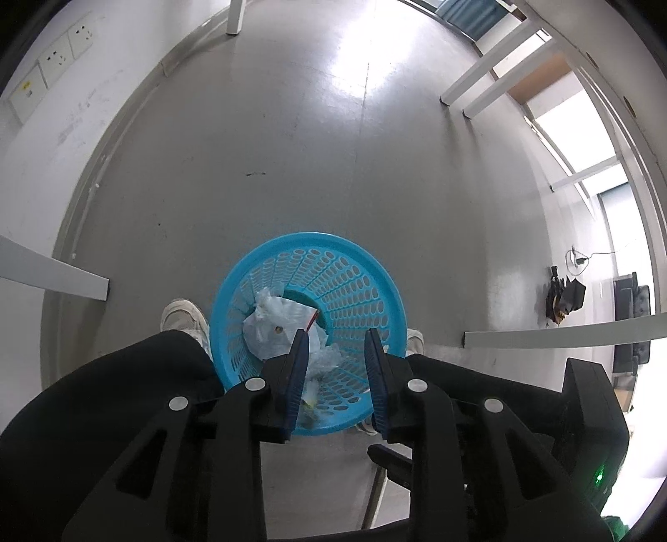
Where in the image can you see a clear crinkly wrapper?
(323, 361)

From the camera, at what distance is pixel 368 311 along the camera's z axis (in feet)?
1.38

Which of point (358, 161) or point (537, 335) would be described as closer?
point (537, 335)

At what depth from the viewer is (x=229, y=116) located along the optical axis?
57.9 centimetres

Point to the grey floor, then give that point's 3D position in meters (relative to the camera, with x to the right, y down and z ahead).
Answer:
(292, 146), at (-0.123, -0.356, 0.631)

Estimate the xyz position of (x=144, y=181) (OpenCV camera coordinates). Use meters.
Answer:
(-0.484, -0.237, 0.473)

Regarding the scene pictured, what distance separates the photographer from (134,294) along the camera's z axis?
0.43 metres

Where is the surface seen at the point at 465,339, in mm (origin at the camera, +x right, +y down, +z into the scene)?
(401, 198, 712)

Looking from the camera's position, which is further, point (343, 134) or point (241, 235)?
point (343, 134)

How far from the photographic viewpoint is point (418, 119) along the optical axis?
2.773 feet

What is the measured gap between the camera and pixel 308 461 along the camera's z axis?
49.8cm

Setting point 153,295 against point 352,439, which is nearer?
point 153,295

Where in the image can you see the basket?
(309, 329)

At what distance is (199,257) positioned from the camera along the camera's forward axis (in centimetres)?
50.3

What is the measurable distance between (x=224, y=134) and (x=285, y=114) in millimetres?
196

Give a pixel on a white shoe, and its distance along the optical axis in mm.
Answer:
(184, 317), 428 mm

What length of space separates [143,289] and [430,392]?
584 millimetres

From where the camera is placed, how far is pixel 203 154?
0.54 meters

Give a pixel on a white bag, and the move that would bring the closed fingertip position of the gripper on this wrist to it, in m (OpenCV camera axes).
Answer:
(271, 325), offset (-0.119, 0.056, 0.320)

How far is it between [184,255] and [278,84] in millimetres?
630

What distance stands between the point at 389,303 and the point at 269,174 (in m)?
0.45

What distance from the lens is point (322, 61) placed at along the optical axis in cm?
74.5
